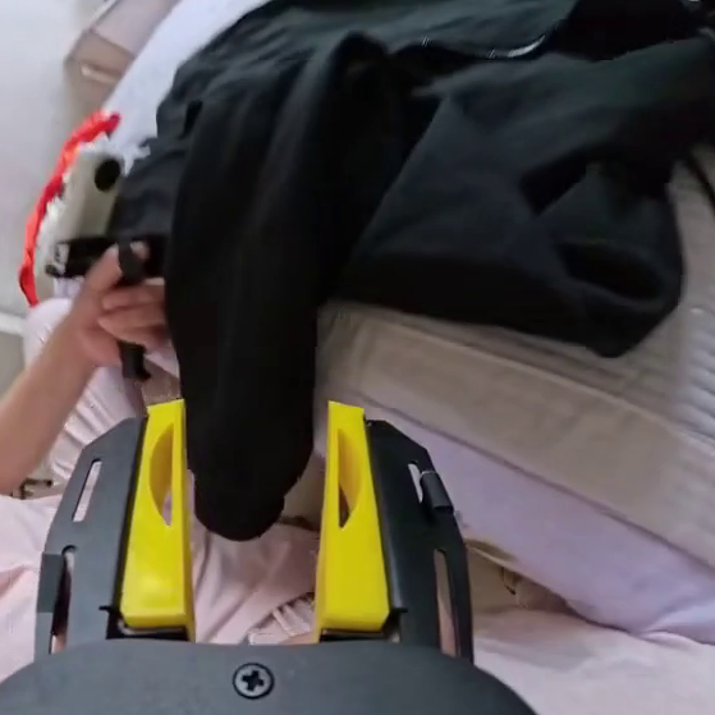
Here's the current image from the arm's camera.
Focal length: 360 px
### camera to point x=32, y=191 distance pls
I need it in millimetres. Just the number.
1138

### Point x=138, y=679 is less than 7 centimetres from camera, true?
Yep

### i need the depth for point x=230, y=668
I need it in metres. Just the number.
0.037

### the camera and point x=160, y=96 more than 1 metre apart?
Nope

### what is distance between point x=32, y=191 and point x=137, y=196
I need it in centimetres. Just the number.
153.5

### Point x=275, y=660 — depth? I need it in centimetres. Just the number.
4.0

